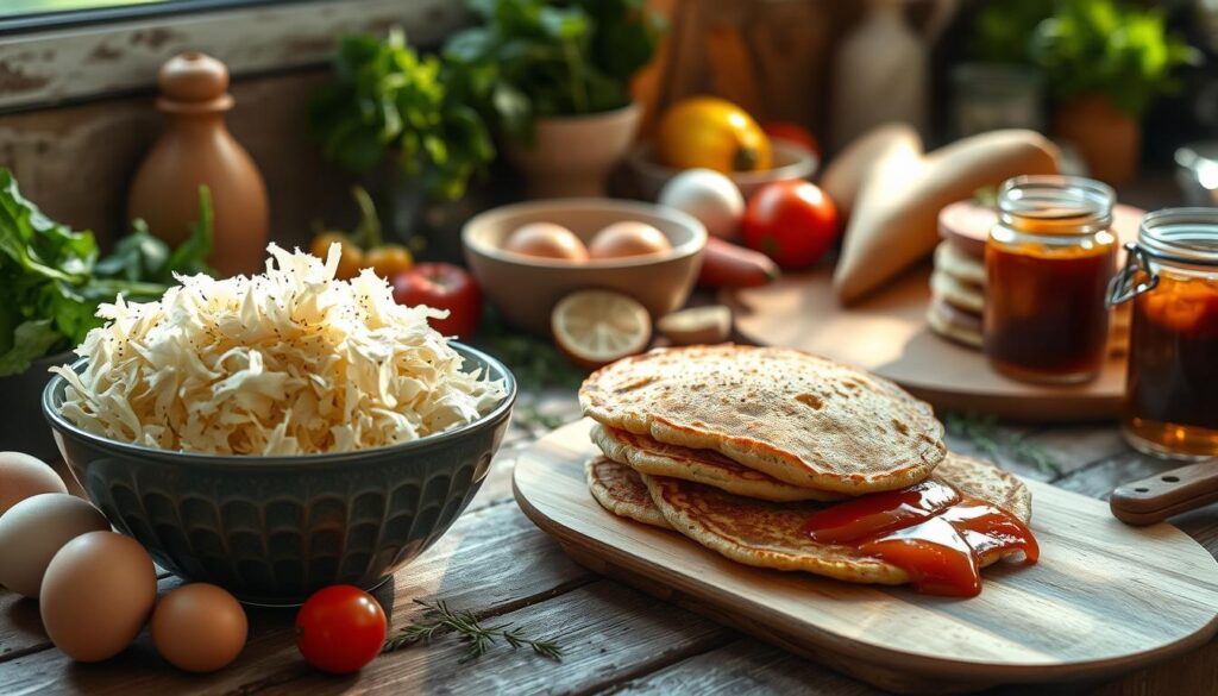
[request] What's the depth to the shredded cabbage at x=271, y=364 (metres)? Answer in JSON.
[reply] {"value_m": 0.921}
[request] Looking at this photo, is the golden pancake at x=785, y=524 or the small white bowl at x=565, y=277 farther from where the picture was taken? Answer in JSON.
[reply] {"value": "small white bowl"}
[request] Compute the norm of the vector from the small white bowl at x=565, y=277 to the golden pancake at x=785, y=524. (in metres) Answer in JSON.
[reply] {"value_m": 0.384}
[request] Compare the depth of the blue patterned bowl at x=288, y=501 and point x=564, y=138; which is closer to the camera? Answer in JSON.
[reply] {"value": "blue patterned bowl at x=288, y=501"}
